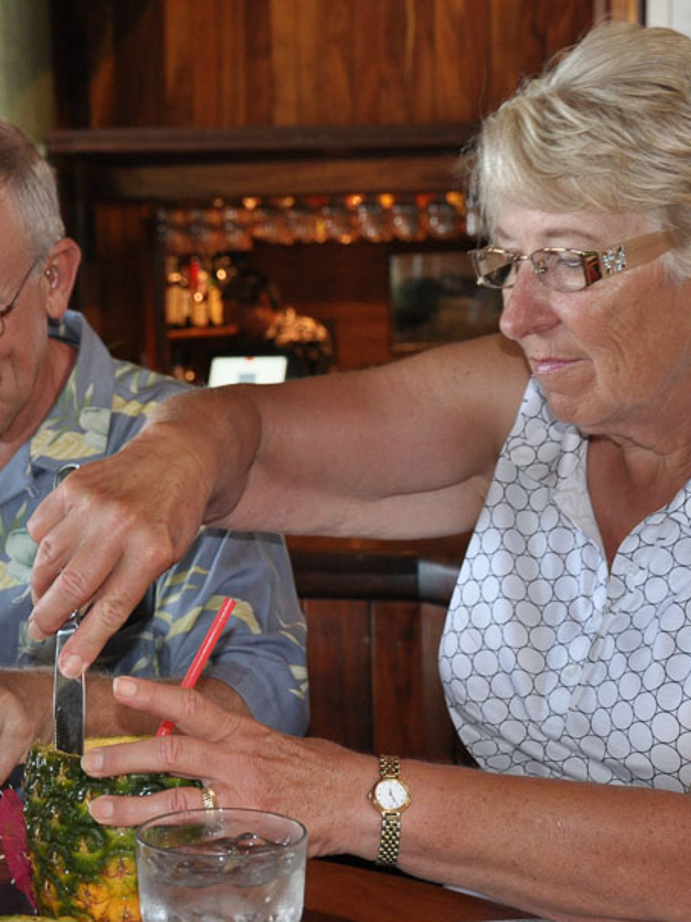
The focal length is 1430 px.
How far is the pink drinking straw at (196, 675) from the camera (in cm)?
103.1
